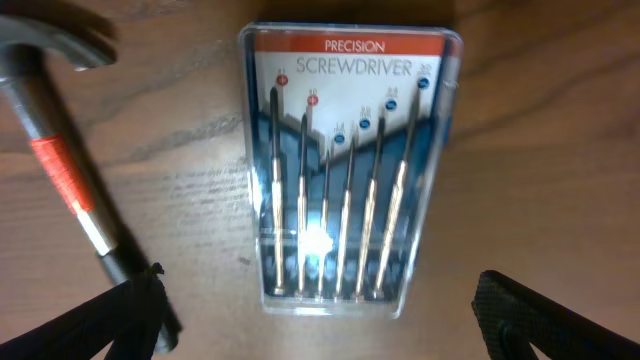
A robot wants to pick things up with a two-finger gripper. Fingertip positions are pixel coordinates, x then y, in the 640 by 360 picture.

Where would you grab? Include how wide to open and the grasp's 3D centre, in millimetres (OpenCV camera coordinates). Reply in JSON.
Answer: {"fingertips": [[236, 188], [441, 195]], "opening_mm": 90, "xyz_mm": [10, 6, 142]}

